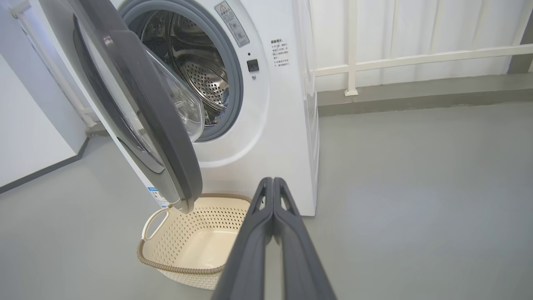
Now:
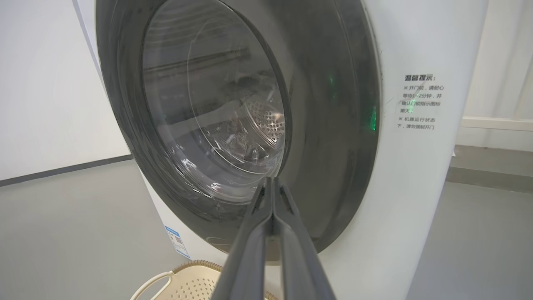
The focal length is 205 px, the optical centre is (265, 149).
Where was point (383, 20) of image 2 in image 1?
[256, 17]
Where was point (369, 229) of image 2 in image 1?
[279, 125]
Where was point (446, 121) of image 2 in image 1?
[291, 59]
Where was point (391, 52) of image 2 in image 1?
[262, 31]
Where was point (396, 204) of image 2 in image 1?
[286, 106]
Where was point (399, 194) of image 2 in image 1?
[286, 100]
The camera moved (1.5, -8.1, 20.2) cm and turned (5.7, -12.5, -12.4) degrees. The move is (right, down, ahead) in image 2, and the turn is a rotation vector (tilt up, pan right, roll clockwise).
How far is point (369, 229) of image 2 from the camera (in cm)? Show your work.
Same point in image 1: (279, 125)
Lens distortion: small
Without the rotation = (279, 125) rotated by (-5.7, 12.5, 12.4) degrees = (328, 153)
Parallax in y = 153 - 229 = -76 px
Pixels from centre = 153 - 149 = 4 px
Depth = (focal length * move down - pixels from centre * move ahead) / parallax = (205 * (-8.1) - 4 * 20.2) / (-76) = (-1660.5 - 80.8) / (-76) = -1741.3 / (-76) = 22.9 cm
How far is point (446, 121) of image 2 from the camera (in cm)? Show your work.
Same point in image 1: (291, 59)
Lens distortion: small
Without the rotation = (291, 59) rotated by (-5.7, 12.5, 12.4) degrees = (354, 90)
Parallax in x = 354 - 446 = -92 px
Pixels from centre = 354 - 265 = 89 px
Depth = (focal length * move right - pixels from centre * move ahead) / parallax = (205 * 1.5 - 89 * 20.2) / (-92) = (307.5 - 1797.8) / (-92) = -1490.3 / (-92) = 16.2 cm
